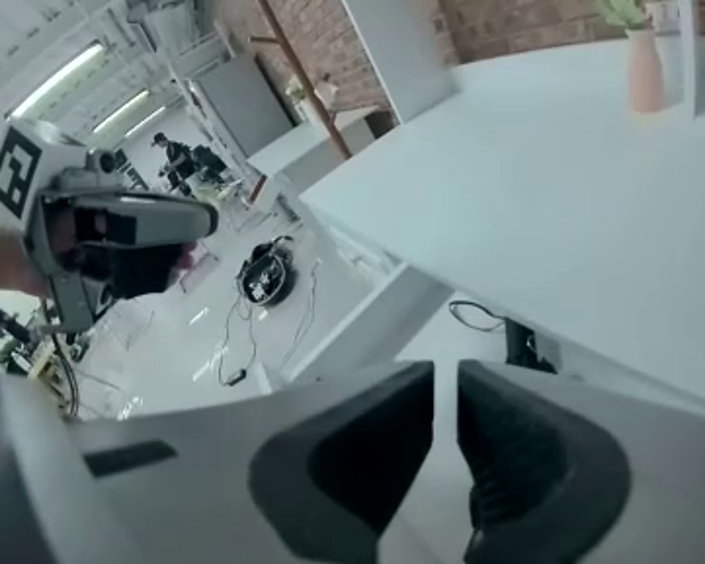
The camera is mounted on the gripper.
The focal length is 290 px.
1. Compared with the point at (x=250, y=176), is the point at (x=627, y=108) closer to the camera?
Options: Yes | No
Yes
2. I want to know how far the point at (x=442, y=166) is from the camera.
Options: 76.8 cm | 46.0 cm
46.0 cm
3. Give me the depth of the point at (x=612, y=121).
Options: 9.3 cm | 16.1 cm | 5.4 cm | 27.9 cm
27.9 cm
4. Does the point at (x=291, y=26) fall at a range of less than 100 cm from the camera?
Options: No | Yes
No
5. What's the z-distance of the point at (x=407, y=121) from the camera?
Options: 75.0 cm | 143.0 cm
75.0 cm
